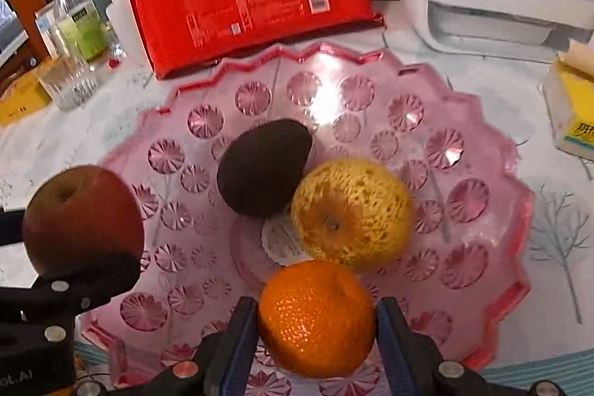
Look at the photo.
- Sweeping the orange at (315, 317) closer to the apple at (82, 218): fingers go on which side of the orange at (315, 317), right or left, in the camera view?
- right
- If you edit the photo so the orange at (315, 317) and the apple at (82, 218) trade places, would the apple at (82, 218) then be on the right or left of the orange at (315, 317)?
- right
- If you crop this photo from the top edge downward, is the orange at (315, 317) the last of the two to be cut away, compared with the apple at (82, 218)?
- yes
